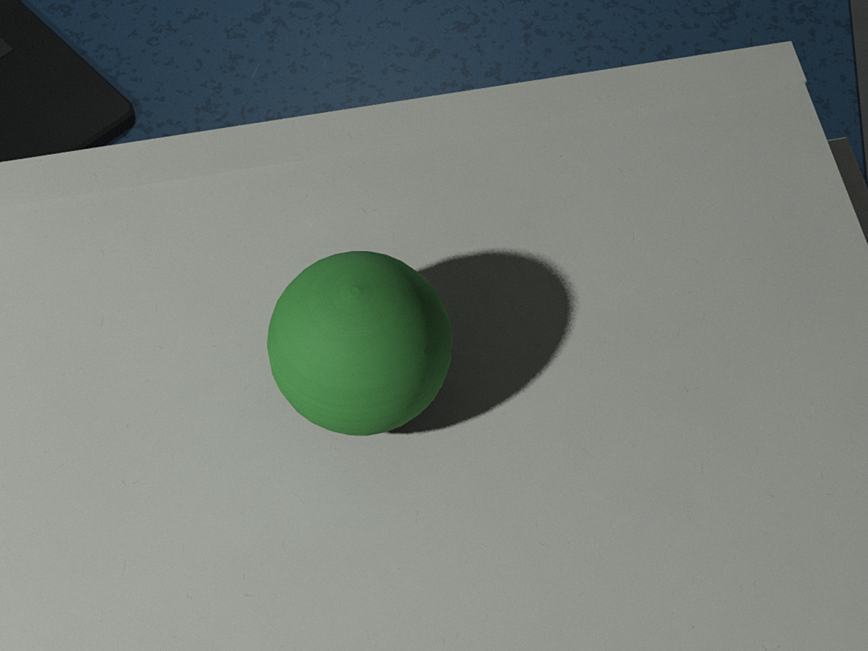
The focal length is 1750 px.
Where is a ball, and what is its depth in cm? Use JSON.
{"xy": [359, 343], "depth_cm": 35.8}
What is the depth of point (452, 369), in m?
0.397
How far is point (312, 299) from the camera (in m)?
0.363
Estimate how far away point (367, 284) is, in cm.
36.3
